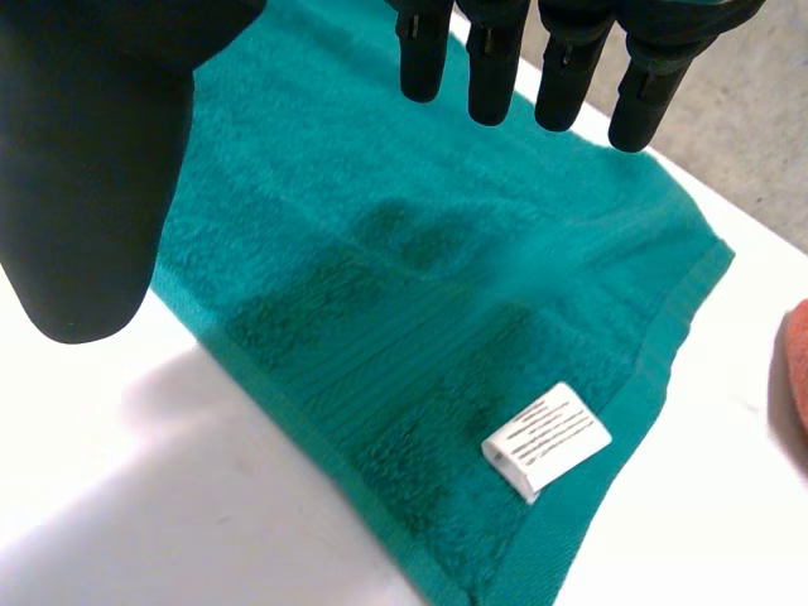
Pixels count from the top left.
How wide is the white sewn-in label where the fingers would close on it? 2.3 cm.
